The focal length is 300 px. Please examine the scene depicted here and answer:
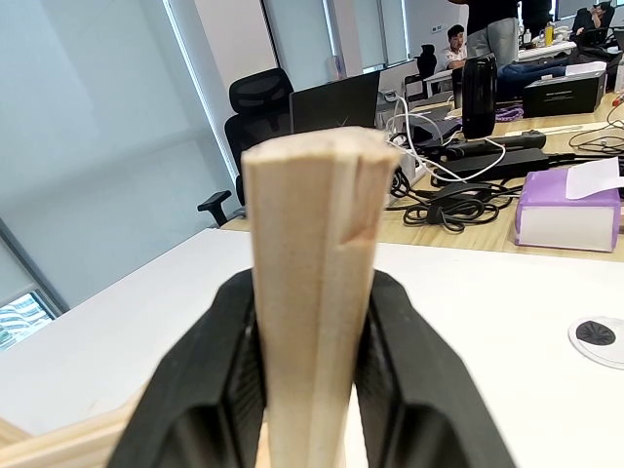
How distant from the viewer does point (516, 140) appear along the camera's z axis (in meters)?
0.672

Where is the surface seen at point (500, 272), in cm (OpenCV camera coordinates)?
(21.9, 2.6, 34.5)

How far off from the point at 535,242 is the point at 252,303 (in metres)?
0.430

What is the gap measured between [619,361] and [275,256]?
0.308 meters

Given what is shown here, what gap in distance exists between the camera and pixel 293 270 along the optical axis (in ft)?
0.198

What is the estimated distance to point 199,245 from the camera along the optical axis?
665mm

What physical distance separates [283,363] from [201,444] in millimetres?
22

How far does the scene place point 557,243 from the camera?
364mm

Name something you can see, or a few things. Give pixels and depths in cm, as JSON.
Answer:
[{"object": "leg", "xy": [314, 273], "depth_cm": 6.0}]

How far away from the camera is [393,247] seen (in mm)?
450

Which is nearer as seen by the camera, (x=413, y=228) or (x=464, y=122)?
(x=413, y=228)

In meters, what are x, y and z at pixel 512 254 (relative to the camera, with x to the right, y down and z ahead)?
(0.247, 0.006, 0.365)

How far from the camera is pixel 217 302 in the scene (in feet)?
0.230

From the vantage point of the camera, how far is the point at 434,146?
786 mm

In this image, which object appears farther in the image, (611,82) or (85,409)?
(611,82)

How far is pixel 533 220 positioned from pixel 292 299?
0.419m

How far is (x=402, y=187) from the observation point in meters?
0.608

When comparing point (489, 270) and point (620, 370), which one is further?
point (489, 270)
